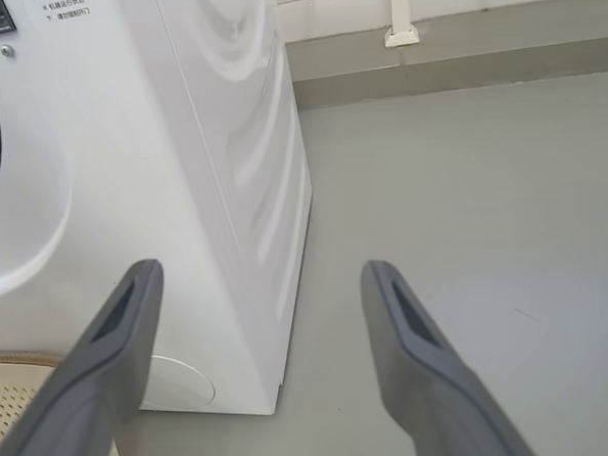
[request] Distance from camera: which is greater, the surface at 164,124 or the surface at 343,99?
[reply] The surface at 343,99
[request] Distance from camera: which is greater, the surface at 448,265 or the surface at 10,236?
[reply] The surface at 448,265
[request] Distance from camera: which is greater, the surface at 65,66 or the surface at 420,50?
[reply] The surface at 420,50
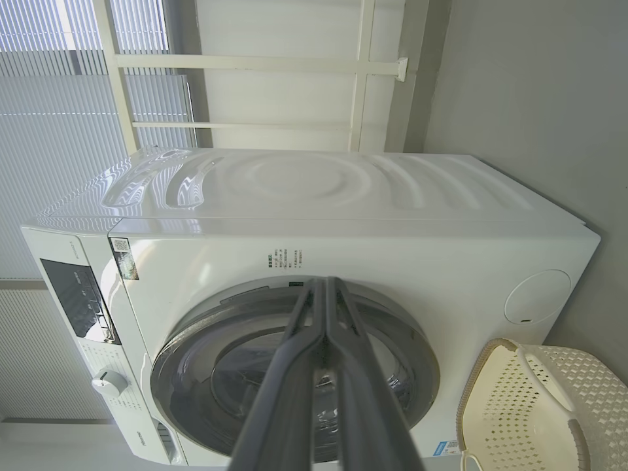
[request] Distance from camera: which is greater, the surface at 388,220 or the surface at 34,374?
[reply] The surface at 34,374
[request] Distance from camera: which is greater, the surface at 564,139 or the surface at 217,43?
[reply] The surface at 217,43
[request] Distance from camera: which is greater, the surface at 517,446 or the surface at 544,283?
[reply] The surface at 517,446
